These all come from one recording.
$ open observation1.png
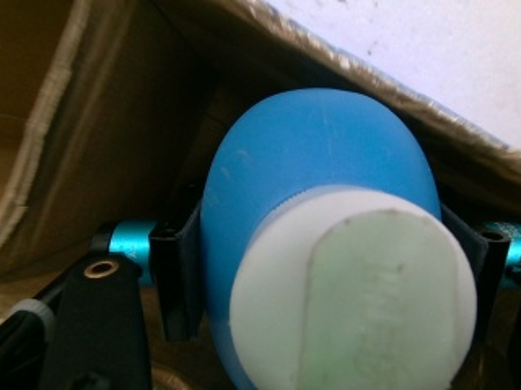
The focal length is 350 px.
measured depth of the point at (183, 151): 22.7 centimetres
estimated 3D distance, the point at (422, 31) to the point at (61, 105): 22.4 centimetres
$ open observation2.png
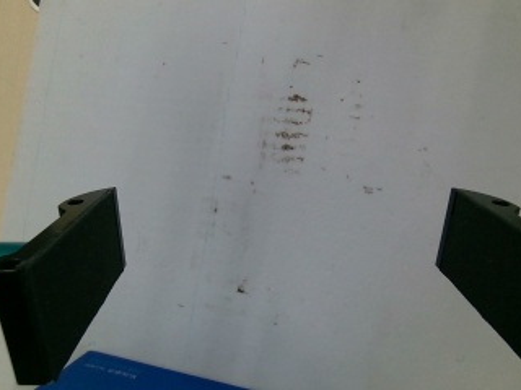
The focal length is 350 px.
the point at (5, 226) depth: 33.6 centimetres
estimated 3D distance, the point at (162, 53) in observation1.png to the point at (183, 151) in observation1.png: 9.6 centimetres
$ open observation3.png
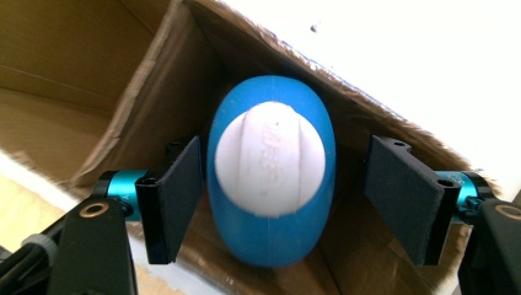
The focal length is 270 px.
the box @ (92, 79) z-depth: 23.0 centimetres
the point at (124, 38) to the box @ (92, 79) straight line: 4.5 centimetres
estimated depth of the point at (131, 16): 22.9 centimetres
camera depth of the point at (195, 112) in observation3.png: 21.4 centimetres
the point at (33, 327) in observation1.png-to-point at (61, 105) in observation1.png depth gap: 2.7 centimetres
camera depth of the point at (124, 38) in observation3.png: 23.6 centimetres
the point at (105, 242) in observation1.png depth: 8.4 centimetres
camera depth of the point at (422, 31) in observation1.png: 22.7 centimetres
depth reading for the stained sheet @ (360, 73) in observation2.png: 31.7 centimetres
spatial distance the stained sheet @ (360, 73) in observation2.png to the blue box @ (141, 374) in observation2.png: 32.9 centimetres
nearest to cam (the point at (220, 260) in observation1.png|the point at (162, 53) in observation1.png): The point at (220, 260) in observation1.png
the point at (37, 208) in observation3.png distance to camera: 29.2 centimetres
